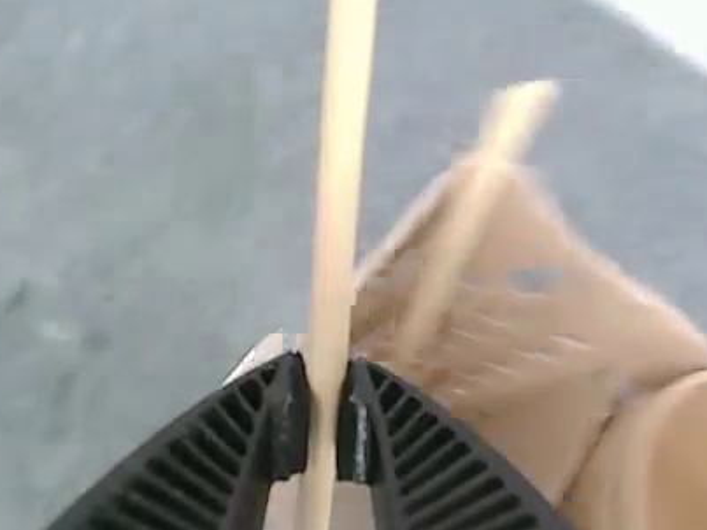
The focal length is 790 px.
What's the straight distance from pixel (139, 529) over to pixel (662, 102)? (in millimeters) approx. 446 mm
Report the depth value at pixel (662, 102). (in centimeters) approx. 46.5 cm
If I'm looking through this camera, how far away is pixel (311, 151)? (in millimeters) approx. 357 mm
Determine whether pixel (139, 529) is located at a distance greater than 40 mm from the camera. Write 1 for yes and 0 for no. 1
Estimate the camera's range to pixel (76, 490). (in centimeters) approx. 27.8 cm
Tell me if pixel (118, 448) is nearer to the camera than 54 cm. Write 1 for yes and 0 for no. 1
